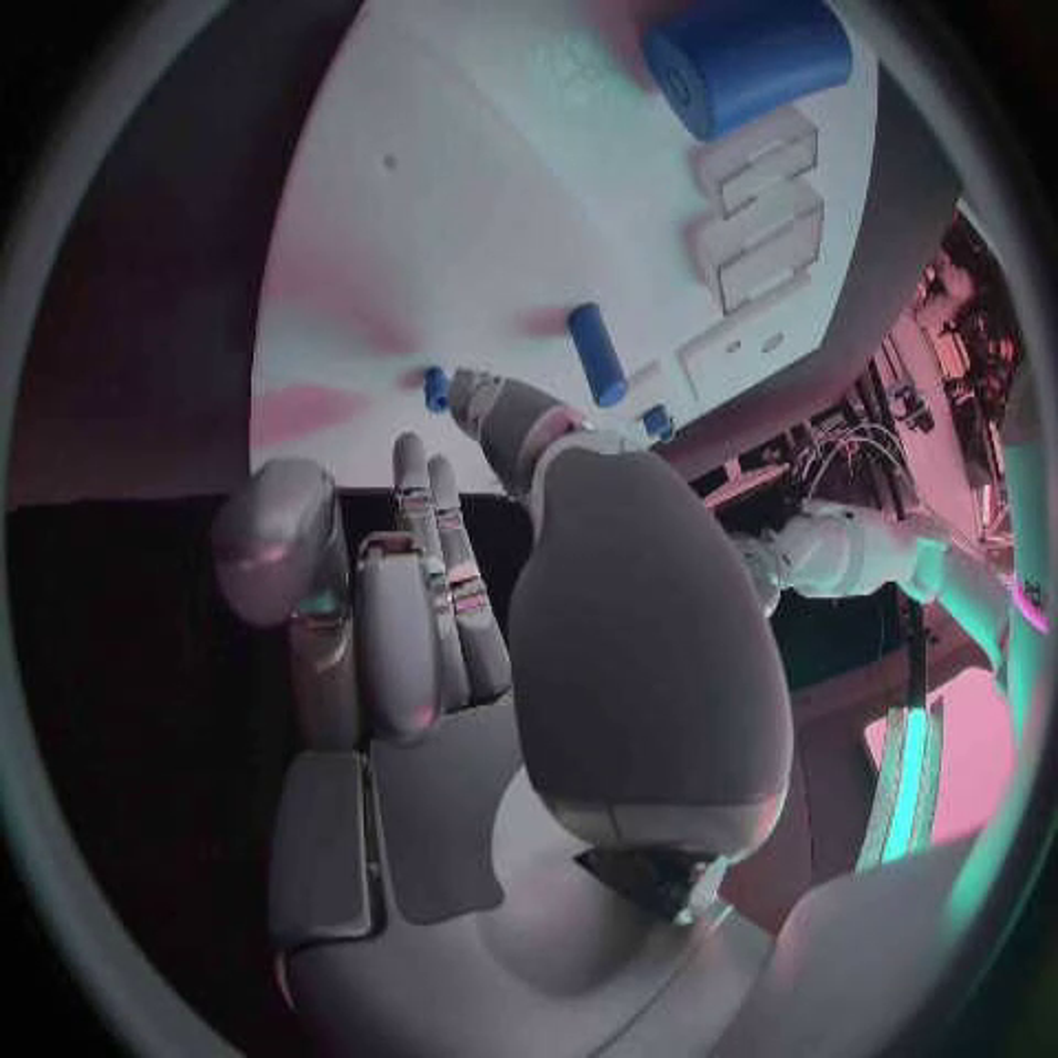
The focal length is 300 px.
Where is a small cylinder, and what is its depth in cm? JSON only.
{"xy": [607, 384], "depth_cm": 11.6}
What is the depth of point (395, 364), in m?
0.128
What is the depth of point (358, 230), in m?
0.070
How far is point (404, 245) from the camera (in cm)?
8.2
